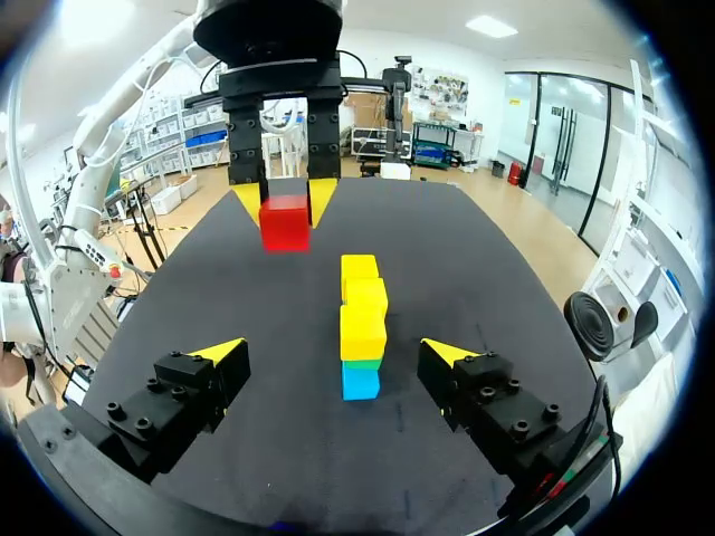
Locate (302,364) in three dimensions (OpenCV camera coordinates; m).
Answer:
(-0.040, 0.105, 0.218)

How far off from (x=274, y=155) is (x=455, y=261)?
4.098 metres

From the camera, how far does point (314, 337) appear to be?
24.5 cm

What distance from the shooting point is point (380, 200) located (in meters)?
0.534

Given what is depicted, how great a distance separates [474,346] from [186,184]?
3.488m

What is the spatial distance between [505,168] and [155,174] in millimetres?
7116

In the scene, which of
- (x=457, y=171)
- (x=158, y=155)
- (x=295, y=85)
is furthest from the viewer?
(x=457, y=171)

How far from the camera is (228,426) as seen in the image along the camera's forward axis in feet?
0.514

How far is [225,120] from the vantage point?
337.7 centimetres

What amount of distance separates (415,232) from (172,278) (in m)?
0.433

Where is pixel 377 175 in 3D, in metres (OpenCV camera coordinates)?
(0.430, -1.039, 2.767)

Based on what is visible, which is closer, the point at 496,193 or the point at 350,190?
the point at 350,190

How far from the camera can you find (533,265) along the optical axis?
1565 mm

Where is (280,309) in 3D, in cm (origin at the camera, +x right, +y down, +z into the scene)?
(-7.4, 6.0, 27.6)

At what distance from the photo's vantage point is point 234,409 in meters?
0.171

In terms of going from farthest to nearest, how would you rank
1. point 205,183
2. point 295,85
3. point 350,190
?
point 205,183 > point 350,190 > point 295,85

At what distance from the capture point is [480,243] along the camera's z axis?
39.8cm

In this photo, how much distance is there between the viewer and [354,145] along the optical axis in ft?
11.363

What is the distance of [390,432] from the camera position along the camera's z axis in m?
0.161

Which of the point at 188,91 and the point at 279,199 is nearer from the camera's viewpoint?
the point at 279,199

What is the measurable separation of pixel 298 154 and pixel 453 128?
269.9 cm

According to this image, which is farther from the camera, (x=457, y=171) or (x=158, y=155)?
(x=457, y=171)

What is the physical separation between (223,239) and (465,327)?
1.366ft
